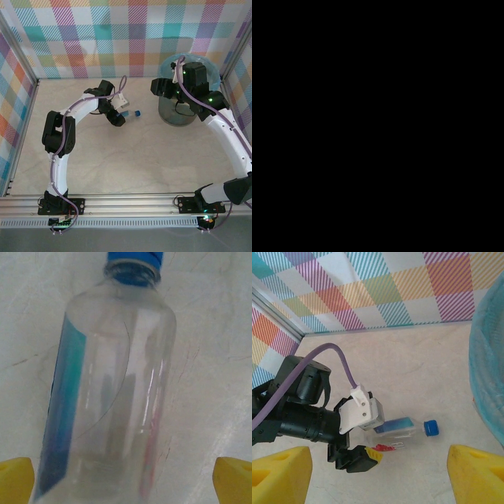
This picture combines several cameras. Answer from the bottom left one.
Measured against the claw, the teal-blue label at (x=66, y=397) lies left.
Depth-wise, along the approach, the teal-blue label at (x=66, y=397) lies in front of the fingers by 1.5 cm.
